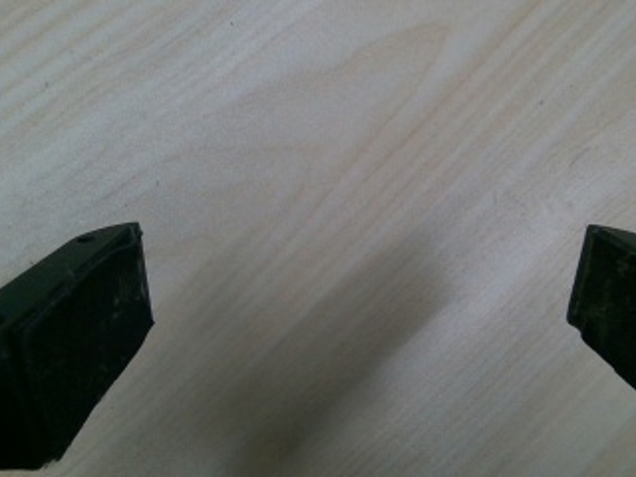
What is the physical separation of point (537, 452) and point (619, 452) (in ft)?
0.092

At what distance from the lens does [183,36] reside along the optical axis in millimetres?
123

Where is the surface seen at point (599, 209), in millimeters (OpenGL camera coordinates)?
(90, 9, -135)

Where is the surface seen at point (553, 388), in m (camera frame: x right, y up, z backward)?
(0.073, -0.046, -0.131)

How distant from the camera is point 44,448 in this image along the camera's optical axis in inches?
2.41

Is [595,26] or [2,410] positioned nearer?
[2,410]

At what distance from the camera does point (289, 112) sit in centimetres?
12.6

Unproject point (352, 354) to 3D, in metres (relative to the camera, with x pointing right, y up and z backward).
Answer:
(0.010, -0.034, -0.124)

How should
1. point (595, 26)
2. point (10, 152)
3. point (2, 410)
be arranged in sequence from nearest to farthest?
point (2, 410)
point (10, 152)
point (595, 26)

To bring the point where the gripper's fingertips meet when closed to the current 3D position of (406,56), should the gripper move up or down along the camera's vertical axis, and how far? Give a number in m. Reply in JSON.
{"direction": "up", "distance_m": 0.057}

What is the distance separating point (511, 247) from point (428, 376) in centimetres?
4.7

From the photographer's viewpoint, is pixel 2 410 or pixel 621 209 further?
pixel 621 209

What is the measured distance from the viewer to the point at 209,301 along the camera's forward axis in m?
0.121

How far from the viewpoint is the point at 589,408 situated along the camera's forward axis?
0.132 meters

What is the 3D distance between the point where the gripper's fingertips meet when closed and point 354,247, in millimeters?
15

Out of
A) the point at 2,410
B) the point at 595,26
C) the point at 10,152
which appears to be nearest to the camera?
the point at 2,410

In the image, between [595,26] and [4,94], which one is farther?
[595,26]

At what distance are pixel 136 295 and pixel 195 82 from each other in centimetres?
6.8

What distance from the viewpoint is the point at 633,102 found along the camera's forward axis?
0.453 feet

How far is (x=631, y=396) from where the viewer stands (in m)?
0.134

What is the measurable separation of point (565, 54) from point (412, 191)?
2.73 inches

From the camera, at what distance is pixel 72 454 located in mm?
116

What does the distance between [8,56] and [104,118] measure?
29 mm

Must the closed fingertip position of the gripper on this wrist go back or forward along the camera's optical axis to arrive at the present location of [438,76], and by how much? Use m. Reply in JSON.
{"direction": "forward", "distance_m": 0.020}

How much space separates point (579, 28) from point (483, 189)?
64 millimetres

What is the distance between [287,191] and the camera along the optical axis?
12.4 cm

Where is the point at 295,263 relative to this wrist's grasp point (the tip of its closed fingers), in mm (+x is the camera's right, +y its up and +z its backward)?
(-19, -5, -12)
